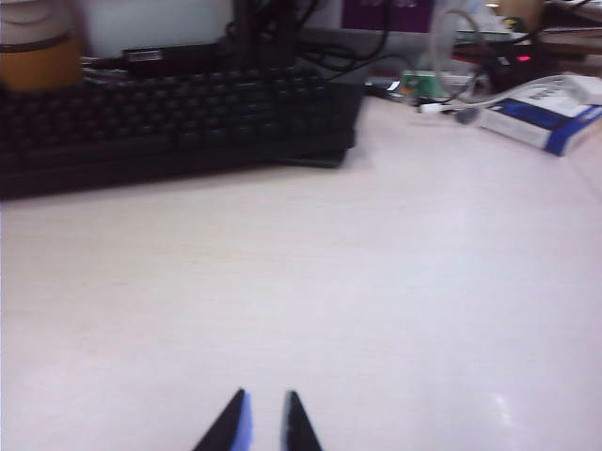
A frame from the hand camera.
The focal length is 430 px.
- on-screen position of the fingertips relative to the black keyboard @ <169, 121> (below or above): Below
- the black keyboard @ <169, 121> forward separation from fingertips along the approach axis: 32.2 cm
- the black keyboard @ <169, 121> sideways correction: Left 12.1 cm
